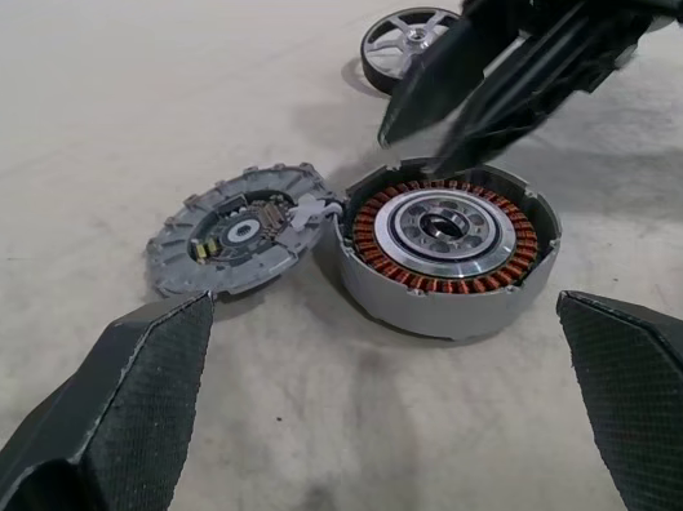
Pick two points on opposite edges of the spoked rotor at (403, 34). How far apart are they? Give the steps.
Real span ≈ 6.0 cm
Opposite edges: (366, 75), (427, 8)
Apparent span = √((427 − 366)² + (75 − 8)²) = 91 px
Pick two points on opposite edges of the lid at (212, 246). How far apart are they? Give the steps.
Real span ≈ 8.7 cm
Opposite edges: (150, 278), (328, 189)
Apparent span = √((328 − 150)² + (278 − 189)²) = 199 px
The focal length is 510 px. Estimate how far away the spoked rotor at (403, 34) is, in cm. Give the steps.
Depth = focal length × real span ÷ apparent span = 510 × 6.0 ÷ 91 = 33.6 cm
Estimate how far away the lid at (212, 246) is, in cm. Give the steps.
Depth = focal length × real span ÷ apparent span = 510 × 8.7 ÷ 199 = 22.3 cm
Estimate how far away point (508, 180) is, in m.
0.215
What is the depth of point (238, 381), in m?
0.188
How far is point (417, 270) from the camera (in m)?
0.190
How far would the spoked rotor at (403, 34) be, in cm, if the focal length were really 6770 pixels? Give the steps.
Depth = focal length × real span ÷ apparent span = 6770 × 6.0 ÷ 91 = 446.4 cm
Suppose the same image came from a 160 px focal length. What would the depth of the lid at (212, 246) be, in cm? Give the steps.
Depth = focal length × real span ÷ apparent span = 160 × 8.7 ÷ 199 = 7.0 cm
